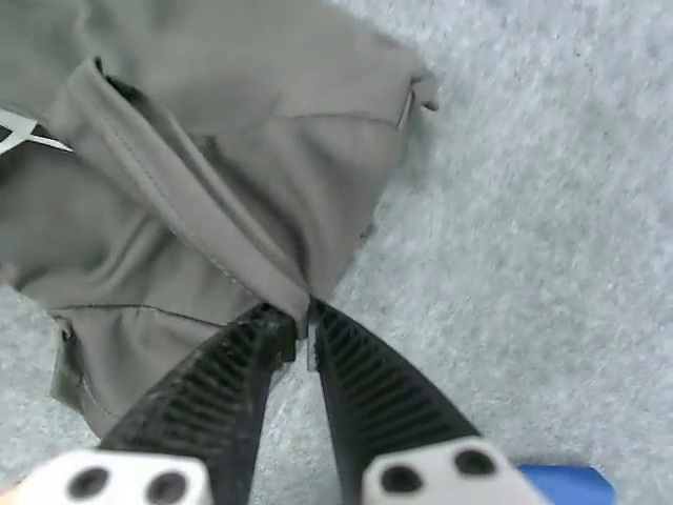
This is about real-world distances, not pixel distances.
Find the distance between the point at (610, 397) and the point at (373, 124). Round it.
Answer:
24 cm
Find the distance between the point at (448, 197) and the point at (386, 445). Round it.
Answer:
21 cm
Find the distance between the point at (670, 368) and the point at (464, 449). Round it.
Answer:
31 cm
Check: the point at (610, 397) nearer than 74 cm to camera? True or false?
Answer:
True
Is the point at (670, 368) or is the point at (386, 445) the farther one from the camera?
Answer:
The point at (670, 368)
